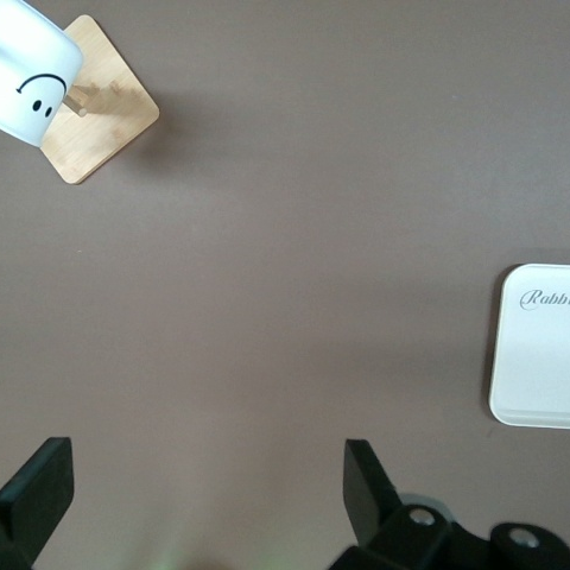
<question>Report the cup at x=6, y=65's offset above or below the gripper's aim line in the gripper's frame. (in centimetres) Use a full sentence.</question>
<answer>The gripper's vertical error to the cup at x=6, y=65, expressed in its own frame, is 21.1 cm up.</answer>
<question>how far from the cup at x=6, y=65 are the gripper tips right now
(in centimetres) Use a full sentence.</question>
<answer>The cup at x=6, y=65 sits 32.5 cm from the gripper's fingertips.</answer>
